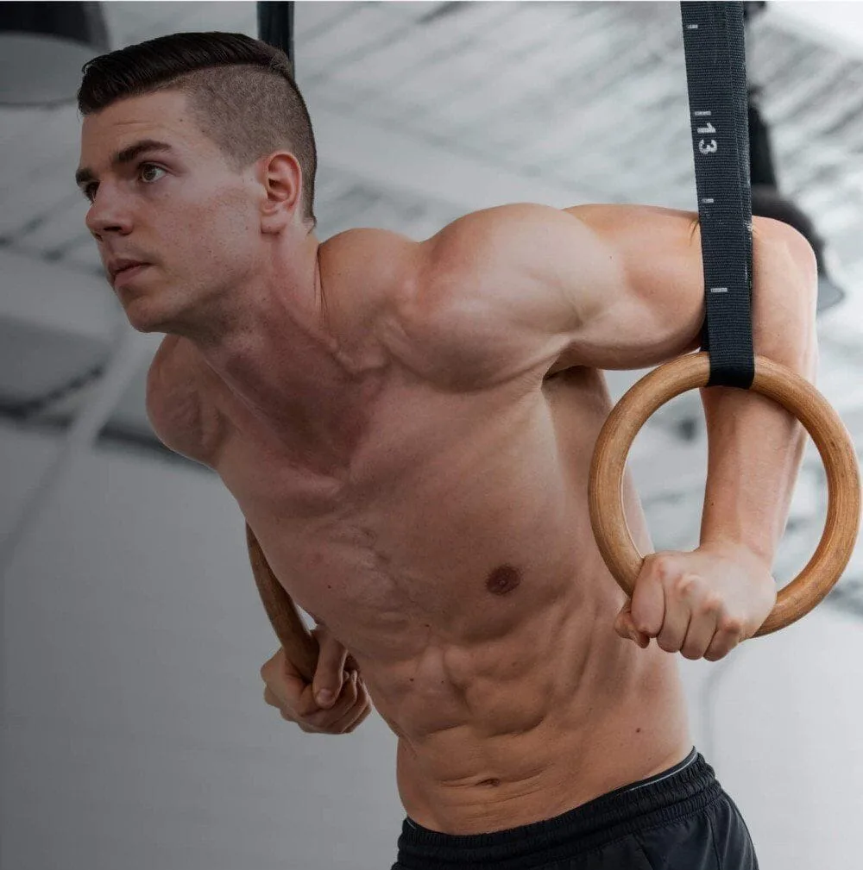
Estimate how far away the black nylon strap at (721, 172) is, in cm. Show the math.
Edge pixels: (712, 2), (736, 387)
Real size ≈ 28.0 cm
Size in pixels = √((736 - 712)² + (387 - 2)²) = 386 px
Focal length ≈ 3110 px
Depth = focal length × real size / size in pixels = 3110 × 28.0 / 386 = 225.6 cm
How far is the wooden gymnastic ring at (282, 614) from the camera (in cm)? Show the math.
Edge pixels: (246, 534), (316, 667)
Real size ≈ 12.5 cm
Size in pixels = √((316 - 246)² + (667 - 534)²) = 150 px
Depth = focal length × real size / size in pixels = 3110 × 12.5 / 150 = 259.2 cm
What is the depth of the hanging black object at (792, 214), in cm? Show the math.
Edge pixels: (747, 93), (838, 303)
Real size ≈ 26.9 cm
Size in pixels = √((838 - 747)² + (303 - 93)²) = 229 px
Depth = focal length × real size / size in pixels = 3110 × 26.9 / 229 = 365.3 cm
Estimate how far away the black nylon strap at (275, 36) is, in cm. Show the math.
Edge pixels: (291, 1), (291, 71)
Real size ≈ 6.0 cm
Size in pixels = 71 - 1 = 70 px
Depth = focal length × real size / size in pixels = 3110 × 6.0 / 70 = 266.6 cm
